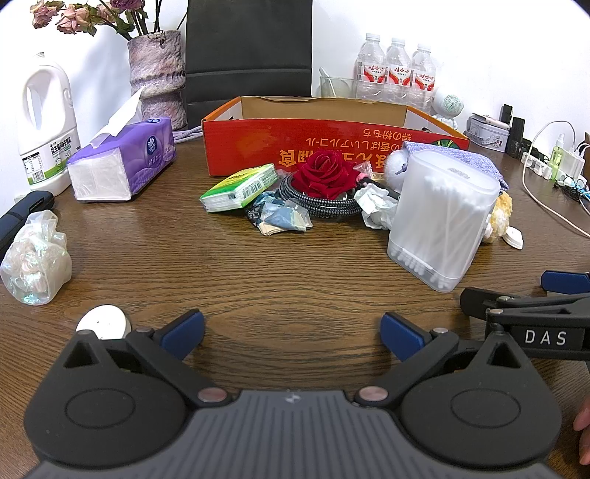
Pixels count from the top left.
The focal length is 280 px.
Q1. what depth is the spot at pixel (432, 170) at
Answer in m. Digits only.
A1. 0.151

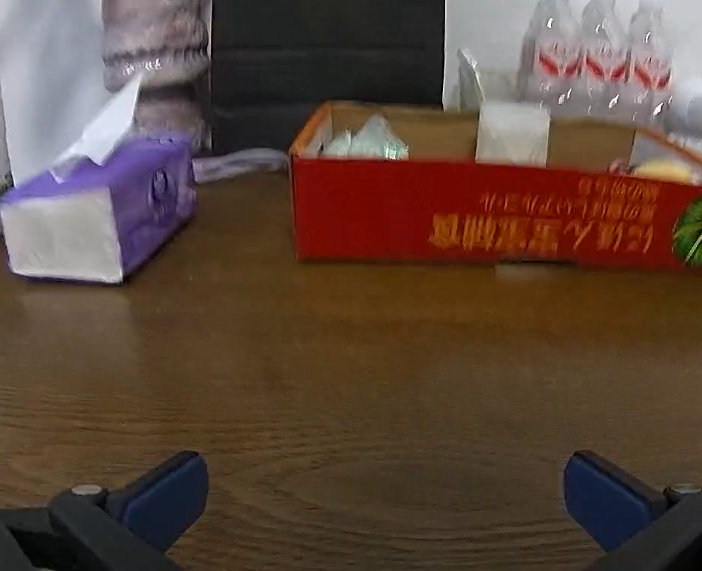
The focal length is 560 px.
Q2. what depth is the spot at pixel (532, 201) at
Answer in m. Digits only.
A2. 0.335

